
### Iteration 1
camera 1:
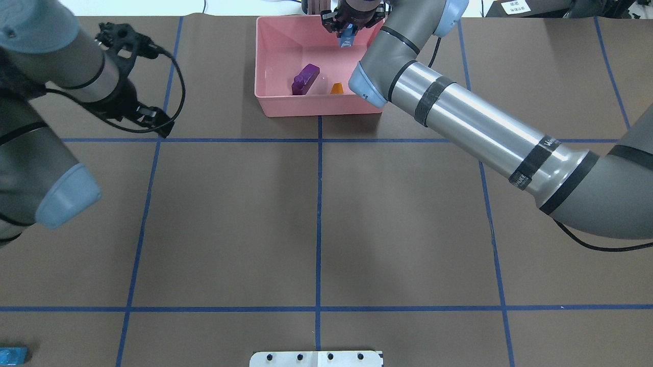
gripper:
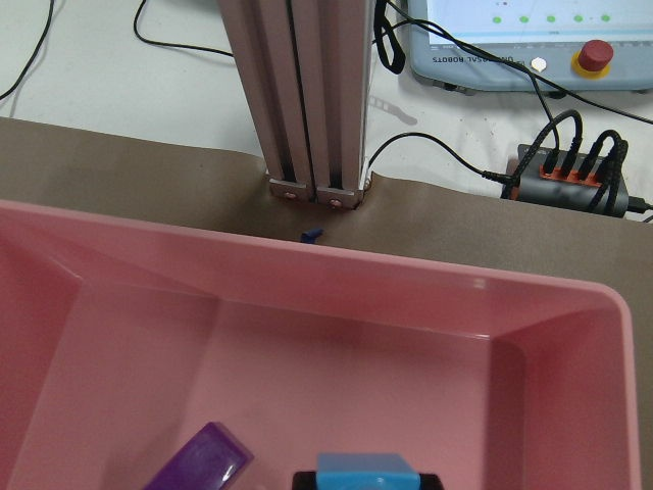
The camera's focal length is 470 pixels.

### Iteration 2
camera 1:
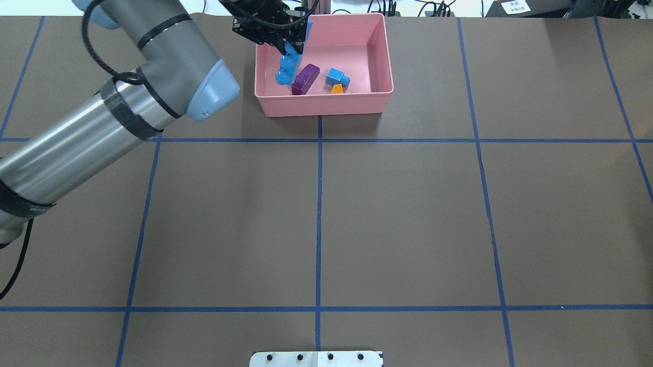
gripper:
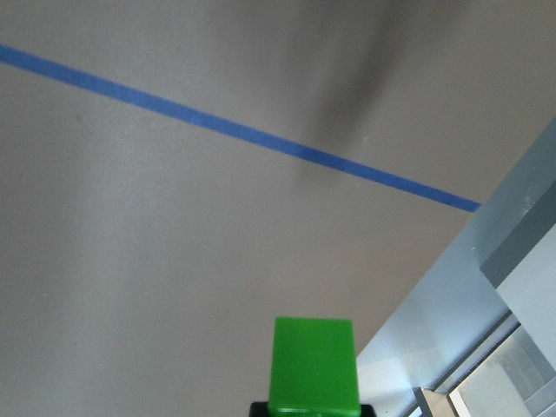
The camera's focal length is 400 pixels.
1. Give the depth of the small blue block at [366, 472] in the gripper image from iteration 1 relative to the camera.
about 14.7 centimetres
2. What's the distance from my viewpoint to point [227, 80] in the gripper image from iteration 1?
about 52.6 centimetres
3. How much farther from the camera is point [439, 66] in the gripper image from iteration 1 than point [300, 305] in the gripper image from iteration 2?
10.0 centimetres
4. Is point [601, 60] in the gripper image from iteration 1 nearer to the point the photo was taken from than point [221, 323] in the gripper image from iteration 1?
nope
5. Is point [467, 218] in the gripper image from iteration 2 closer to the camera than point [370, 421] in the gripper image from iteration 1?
nope
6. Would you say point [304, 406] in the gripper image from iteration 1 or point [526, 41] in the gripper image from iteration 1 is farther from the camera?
point [526, 41] in the gripper image from iteration 1
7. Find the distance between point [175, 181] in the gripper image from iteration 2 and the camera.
about 28.5 centimetres
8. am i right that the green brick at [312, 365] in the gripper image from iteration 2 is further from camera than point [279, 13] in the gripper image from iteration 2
nope
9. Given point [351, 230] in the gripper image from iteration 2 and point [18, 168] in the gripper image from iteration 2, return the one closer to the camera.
point [18, 168] in the gripper image from iteration 2
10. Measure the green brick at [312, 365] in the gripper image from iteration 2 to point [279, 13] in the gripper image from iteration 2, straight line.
about 18.9 centimetres
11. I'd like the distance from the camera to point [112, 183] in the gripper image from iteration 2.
about 28.0 centimetres
